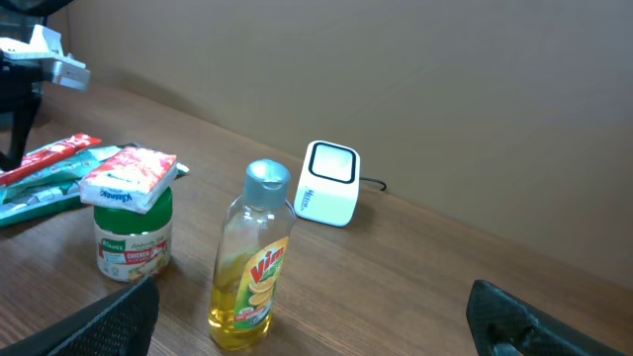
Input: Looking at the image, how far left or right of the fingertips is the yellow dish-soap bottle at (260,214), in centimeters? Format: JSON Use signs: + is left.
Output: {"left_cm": 3.8}
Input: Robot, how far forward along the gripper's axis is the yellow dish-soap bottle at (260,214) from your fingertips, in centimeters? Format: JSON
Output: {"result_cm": 12.3}
